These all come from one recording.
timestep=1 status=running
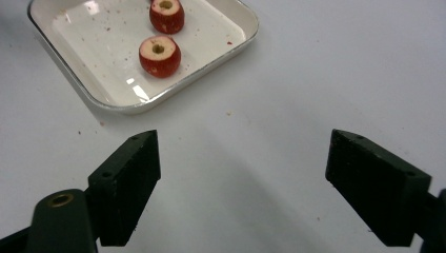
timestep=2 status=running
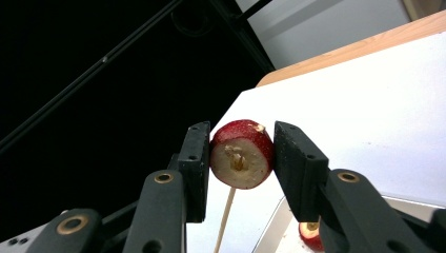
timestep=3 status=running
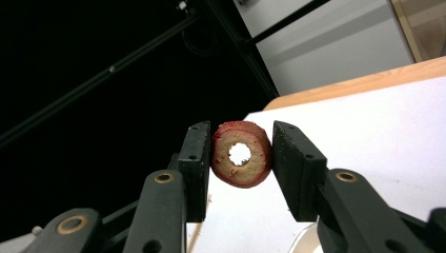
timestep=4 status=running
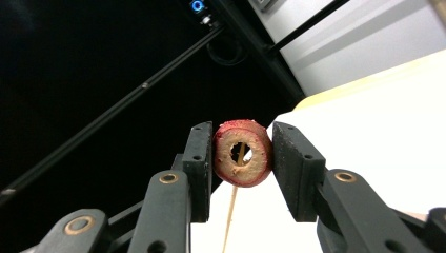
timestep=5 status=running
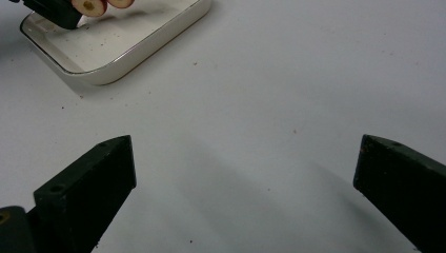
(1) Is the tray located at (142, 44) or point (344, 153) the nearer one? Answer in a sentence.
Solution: Depth-wise, of the tray located at (142, 44) and point (344, 153), the nearer is point (344, 153).
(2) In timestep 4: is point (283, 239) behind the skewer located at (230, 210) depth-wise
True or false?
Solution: false
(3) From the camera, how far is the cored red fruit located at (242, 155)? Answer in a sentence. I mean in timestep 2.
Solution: The distance from the camera to the cored red fruit located at (242, 155) is 8.8 cm.
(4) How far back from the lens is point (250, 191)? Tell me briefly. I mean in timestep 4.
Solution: Along the camera's viewing axis, point (250, 191) is 40.6 cm out.
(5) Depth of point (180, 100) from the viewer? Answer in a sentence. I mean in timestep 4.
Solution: Seen from the camera, point (180, 100) lies at a depth of 139.2 cm.
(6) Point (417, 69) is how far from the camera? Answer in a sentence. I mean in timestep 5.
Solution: From where the picture was taken, point (417, 69) is about 13.8 cm away.
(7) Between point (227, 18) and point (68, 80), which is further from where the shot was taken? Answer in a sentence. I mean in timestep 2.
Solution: Depth comparison of point (68, 80) and point (227, 18): the farther is point (227, 18).
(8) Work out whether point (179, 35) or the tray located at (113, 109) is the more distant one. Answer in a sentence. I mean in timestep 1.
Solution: Between point (179, 35) and the tray located at (113, 109), the object deeper in the scene is point (179, 35).
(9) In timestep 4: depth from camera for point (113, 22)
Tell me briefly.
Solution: The camera is separated from point (113, 22) by 127.1 cm.
